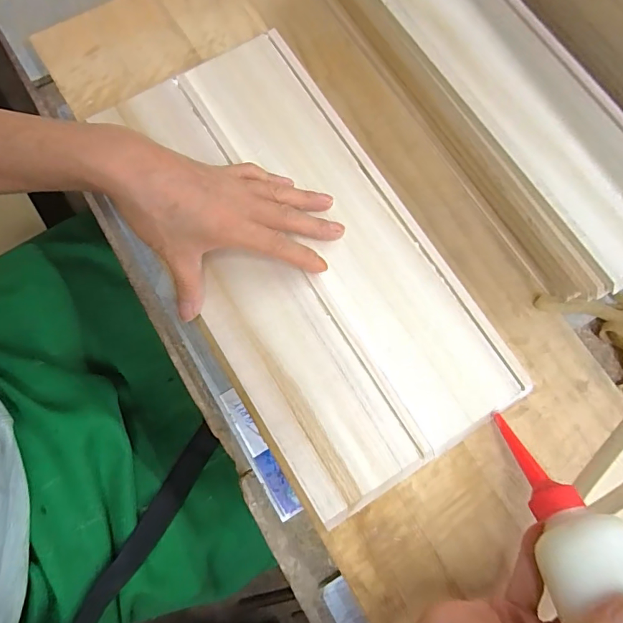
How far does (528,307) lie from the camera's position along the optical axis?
0.37 meters

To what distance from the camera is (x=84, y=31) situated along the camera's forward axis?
1.218ft

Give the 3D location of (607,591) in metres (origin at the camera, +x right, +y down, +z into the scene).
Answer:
(0.151, 0.144, 0.240)

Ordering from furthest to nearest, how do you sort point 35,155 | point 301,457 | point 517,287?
point 517,287 > point 301,457 > point 35,155

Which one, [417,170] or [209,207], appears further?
[417,170]

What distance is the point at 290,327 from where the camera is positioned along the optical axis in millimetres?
332

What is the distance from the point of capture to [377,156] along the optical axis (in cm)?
38.5

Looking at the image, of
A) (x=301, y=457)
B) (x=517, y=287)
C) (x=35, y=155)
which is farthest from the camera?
(x=517, y=287)

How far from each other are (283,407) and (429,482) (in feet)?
0.39

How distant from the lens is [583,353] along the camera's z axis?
0.37 meters

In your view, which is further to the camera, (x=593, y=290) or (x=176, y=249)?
(x=593, y=290)

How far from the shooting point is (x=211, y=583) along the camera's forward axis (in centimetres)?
38.6

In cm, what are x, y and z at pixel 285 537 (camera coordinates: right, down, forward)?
(-2.1, 16.9, 32.6)

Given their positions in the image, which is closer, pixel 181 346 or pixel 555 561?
pixel 555 561

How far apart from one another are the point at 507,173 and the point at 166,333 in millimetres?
287

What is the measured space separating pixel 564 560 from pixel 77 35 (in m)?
0.54

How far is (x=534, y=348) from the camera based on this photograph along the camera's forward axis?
1.189ft

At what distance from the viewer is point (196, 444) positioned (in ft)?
1.36

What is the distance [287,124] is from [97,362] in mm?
293

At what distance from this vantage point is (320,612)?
318mm

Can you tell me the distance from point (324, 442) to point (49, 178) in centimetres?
25.8

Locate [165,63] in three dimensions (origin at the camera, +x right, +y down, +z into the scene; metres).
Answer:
(-0.134, -0.225, 0.378)

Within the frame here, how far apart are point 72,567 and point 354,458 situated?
0.23 meters
